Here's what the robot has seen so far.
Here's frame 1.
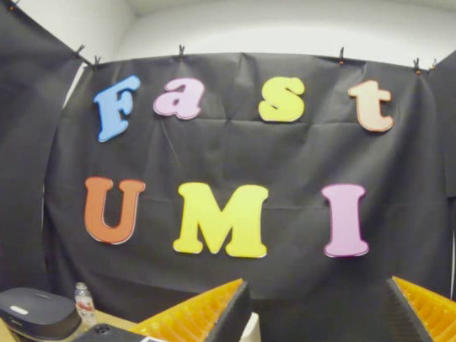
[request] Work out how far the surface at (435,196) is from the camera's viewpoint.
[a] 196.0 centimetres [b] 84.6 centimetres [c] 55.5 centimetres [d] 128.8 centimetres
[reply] [b] 84.6 centimetres
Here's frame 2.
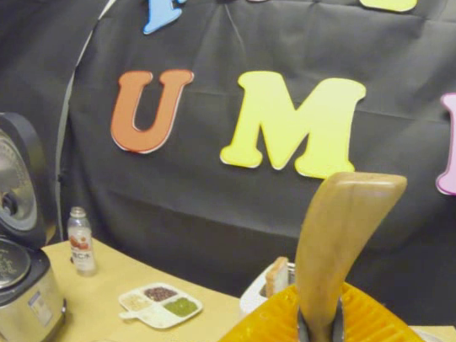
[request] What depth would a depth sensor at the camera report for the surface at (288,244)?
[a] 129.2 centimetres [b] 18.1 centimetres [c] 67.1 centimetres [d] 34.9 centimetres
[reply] [c] 67.1 centimetres
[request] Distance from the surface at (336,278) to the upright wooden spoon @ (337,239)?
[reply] 2.0 centimetres
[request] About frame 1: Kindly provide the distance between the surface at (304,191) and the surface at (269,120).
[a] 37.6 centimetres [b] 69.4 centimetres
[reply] [a] 37.6 centimetres
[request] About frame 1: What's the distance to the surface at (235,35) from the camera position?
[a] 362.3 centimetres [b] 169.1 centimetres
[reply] [b] 169.1 centimetres
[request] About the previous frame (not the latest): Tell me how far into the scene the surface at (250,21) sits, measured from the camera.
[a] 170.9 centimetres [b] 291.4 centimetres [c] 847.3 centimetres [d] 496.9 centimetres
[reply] [a] 170.9 centimetres
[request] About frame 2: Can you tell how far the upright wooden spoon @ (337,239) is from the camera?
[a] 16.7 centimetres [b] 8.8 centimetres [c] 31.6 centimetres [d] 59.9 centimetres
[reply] [b] 8.8 centimetres
